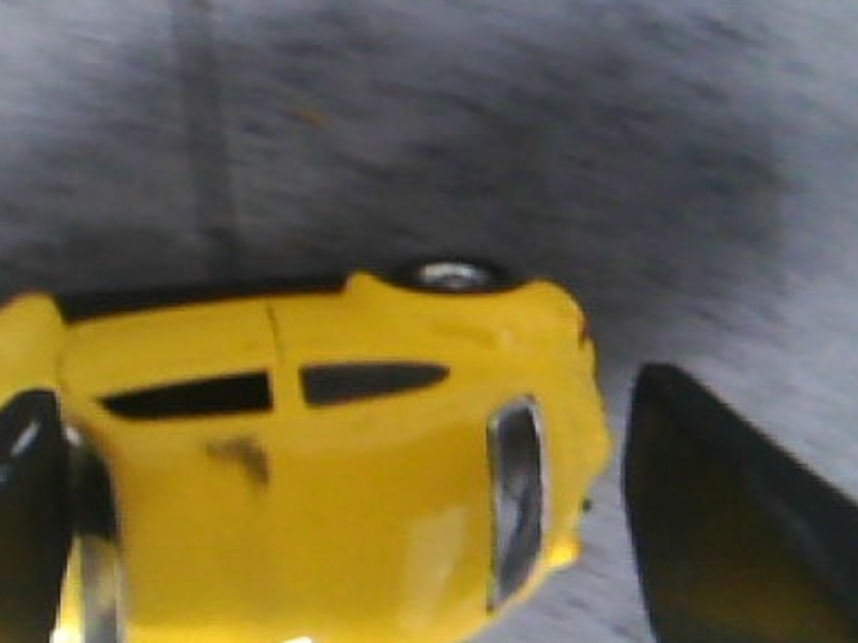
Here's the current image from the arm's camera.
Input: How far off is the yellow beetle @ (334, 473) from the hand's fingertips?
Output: 4 mm.
